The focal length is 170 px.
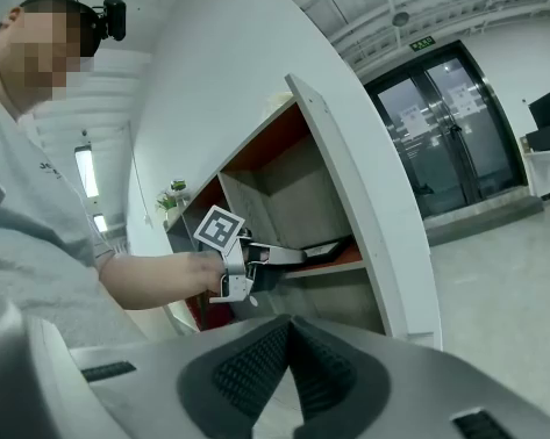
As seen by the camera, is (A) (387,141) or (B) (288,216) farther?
(B) (288,216)

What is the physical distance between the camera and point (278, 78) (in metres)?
0.394

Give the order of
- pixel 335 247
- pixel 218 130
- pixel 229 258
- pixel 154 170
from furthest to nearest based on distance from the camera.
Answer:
pixel 154 170 > pixel 218 130 > pixel 335 247 > pixel 229 258

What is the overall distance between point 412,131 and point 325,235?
295.1 cm

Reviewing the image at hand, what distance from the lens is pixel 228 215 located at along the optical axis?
0.945 feet

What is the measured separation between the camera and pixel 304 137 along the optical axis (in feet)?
1.266

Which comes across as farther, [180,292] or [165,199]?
[165,199]

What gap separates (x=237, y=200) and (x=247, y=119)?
10.57 inches

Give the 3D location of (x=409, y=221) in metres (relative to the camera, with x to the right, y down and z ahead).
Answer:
(0.264, 0.002, 0.286)

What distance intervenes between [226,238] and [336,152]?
0.721 ft

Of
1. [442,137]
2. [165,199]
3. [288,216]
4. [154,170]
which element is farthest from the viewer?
[442,137]

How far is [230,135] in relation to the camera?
551 millimetres

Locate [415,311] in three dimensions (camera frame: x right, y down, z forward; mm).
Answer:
(319, 214, 298)

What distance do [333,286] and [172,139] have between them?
103.5cm

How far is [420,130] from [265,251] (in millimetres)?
3139

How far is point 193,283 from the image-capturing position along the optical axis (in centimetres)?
28.1

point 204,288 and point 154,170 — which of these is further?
point 154,170

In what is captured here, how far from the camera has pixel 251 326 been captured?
0.085m

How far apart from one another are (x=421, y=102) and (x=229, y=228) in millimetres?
3332

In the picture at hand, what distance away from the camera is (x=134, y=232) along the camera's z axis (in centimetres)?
256.3

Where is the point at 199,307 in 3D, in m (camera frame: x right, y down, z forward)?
(-0.367, 0.414, 0.759)

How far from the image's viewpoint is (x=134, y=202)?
2.020m

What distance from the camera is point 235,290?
0.270 metres
